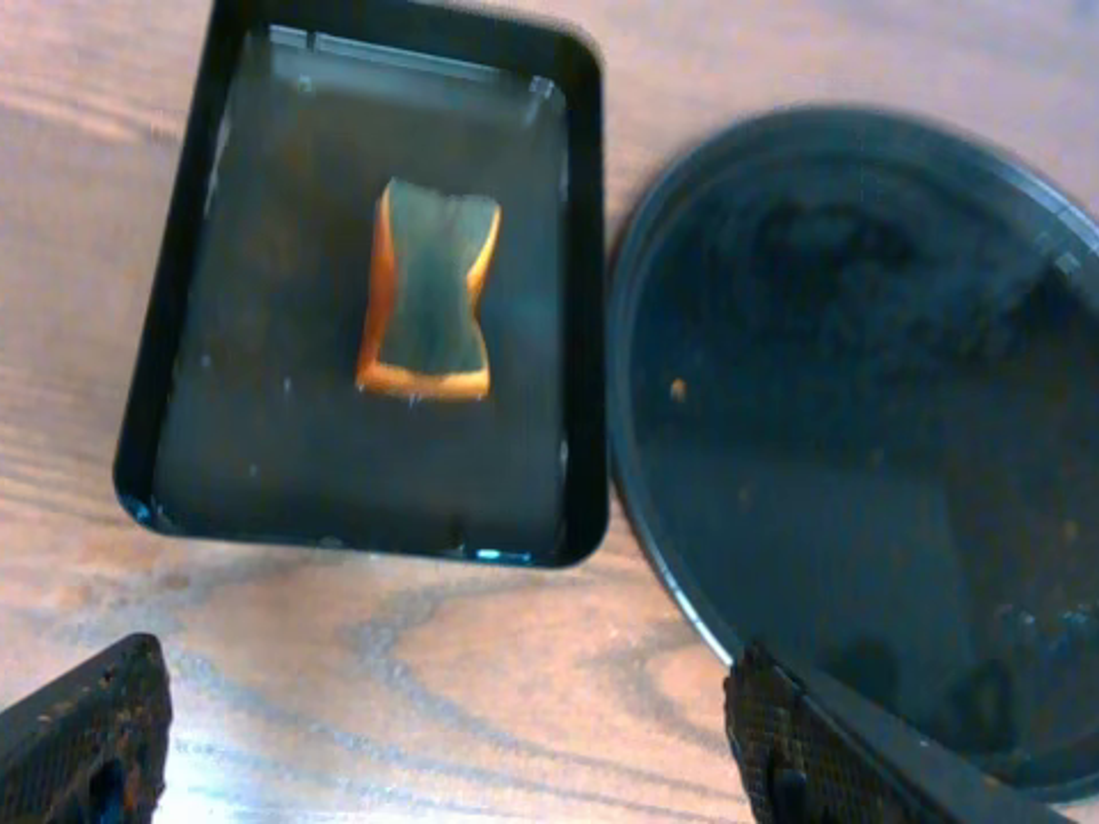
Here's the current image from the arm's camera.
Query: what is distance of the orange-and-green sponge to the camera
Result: 31.5 cm
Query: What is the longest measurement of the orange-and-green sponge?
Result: 9.2 cm
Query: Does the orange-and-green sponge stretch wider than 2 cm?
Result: yes
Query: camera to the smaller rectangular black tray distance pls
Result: 31.5 cm
